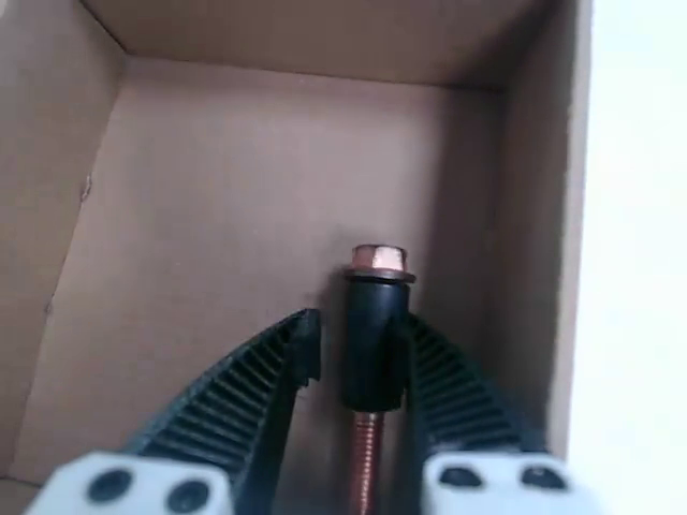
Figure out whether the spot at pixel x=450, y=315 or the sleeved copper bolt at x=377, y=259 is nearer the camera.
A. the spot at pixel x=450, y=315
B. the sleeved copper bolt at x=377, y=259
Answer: B. the sleeved copper bolt at x=377, y=259
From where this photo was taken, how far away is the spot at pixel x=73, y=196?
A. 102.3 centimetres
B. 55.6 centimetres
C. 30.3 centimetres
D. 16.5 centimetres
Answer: D. 16.5 centimetres
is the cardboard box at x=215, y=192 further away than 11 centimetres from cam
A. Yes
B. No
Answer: A. Yes
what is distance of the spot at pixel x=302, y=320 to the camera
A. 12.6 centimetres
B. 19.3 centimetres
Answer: A. 12.6 centimetres
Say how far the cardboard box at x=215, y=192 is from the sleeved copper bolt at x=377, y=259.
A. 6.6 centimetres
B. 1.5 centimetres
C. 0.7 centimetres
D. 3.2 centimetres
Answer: A. 6.6 centimetres
